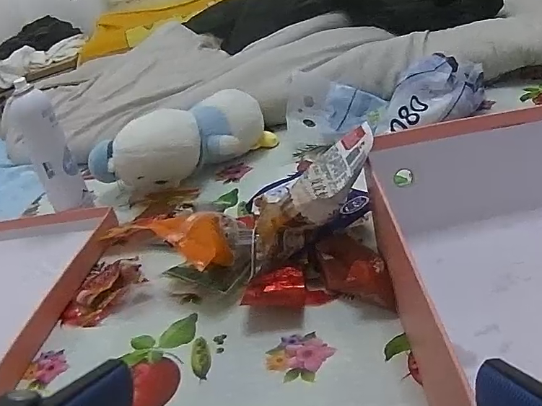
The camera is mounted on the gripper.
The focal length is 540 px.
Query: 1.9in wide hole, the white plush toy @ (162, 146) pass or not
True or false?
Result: false
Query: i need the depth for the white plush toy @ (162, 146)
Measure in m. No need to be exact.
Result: 0.70m
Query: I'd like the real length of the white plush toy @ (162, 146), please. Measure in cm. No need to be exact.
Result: 26cm
